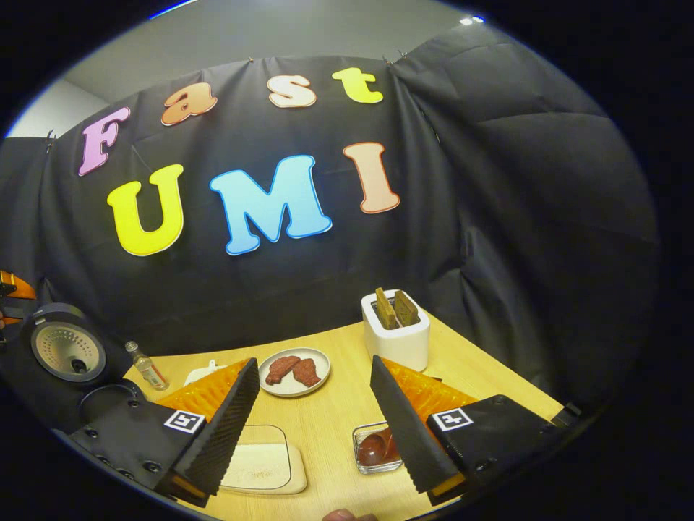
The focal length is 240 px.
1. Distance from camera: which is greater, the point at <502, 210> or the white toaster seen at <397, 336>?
the point at <502, 210>
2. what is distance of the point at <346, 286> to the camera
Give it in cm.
82.9 centimeters
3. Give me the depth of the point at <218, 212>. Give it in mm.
645 millimeters
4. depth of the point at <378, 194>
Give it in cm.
82.1 centimeters
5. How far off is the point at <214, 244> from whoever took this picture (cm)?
65.6 centimeters
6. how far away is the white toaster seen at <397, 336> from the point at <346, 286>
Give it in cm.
41.0 centimeters
